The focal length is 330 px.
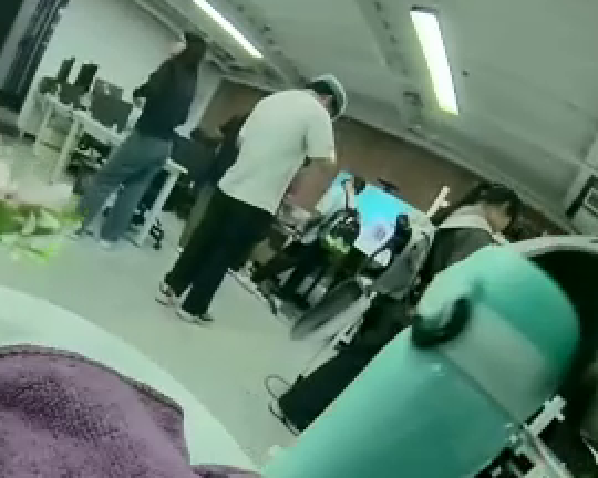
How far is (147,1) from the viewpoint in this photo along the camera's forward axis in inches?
157.71

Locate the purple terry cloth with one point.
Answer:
(89, 470)

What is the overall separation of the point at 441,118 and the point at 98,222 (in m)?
3.80

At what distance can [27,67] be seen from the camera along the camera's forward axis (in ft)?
11.37

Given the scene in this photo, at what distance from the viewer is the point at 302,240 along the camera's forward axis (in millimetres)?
3544

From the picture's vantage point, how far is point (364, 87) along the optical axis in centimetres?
444.7

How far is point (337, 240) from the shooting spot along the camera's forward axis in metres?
3.42

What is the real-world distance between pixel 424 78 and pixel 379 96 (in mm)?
920

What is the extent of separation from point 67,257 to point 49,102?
265.6 cm

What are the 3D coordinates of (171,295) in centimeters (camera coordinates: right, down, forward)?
(-80.2, 35.5, 203.4)

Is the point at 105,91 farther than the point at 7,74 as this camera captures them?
No

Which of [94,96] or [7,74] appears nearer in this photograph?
[94,96]

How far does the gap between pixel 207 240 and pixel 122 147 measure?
2.861 ft

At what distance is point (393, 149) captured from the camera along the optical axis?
4407mm

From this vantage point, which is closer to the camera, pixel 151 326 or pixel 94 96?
pixel 151 326

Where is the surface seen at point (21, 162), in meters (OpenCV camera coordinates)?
(-2.757, -0.965, 2.698)

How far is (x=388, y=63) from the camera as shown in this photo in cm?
335.8

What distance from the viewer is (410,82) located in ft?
11.85
